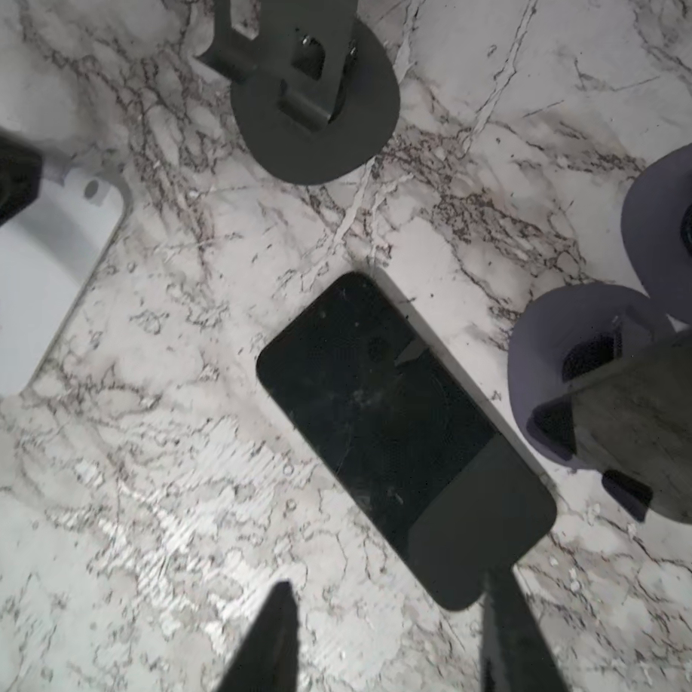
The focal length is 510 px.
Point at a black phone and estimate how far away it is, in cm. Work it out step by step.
Position in the image: (389, 419)
Edge pixels: (300, 315), (509, 566)
Size in the image = √((509 − 300)² + (566 − 315)²) = 327 px
True size ≈ 14.6 cm
Depth = focal length × true size / size in the image = 510 × 14.6 / 327 = 22.8 cm
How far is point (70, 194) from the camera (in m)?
0.254
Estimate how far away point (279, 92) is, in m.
0.206
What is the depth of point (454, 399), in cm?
23.9
